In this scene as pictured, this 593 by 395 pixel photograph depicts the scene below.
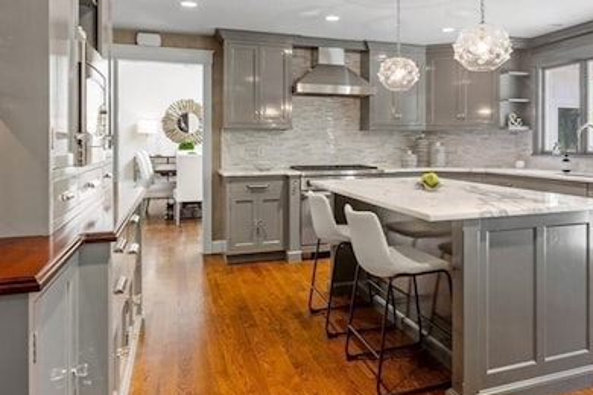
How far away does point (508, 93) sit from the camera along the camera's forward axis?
5.88m

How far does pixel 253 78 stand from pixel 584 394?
168 inches

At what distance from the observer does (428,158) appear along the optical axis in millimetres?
6438

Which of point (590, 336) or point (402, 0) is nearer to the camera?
point (590, 336)

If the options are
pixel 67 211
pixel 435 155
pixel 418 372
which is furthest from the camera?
pixel 435 155

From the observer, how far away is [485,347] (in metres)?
2.30

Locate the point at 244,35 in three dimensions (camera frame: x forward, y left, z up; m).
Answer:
(5.50, 0.53, 1.68)

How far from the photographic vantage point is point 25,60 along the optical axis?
183 cm

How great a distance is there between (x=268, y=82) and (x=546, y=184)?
300cm

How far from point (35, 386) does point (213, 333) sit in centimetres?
215

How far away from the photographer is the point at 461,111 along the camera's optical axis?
596 centimetres

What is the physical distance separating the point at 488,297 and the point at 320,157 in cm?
404

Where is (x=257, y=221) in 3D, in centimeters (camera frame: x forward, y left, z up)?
(544, 37, -23)

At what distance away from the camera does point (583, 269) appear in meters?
2.44

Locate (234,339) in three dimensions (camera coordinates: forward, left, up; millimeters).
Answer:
(3353, 364, -872)

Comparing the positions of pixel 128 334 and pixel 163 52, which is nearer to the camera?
pixel 128 334

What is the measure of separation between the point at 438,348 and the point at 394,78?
215 centimetres

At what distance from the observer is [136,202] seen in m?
2.83

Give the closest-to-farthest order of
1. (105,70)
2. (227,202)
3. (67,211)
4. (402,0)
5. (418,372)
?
(67,211)
(418,372)
(105,70)
(402,0)
(227,202)

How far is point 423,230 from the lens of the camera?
297 centimetres

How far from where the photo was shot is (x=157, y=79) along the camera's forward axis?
10.0 meters

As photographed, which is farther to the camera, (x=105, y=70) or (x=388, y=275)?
(x=105, y=70)

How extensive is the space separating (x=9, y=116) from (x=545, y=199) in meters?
2.33
